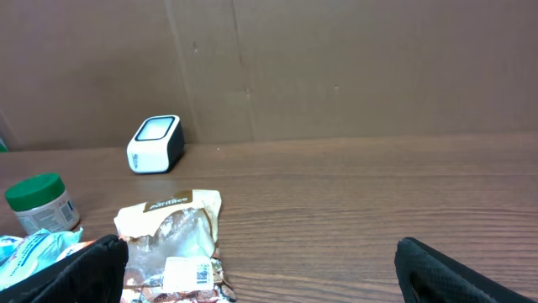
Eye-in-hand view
[request] Suppose the wrist-camera picture is spun 180 degrees. Of the teal pack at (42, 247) or the jar, which ends up closer to the image's top?
[reply] The teal pack.
[request] Measuring the jar's sideways offset from the gripper along the camera's left-to-right axis, is it positive or negative?
[reply] Negative.
[request] Suppose a toy car drives from the teal pack straight to the photo's right side. Does it have to cross the middle of the photo?
[reply] Yes.
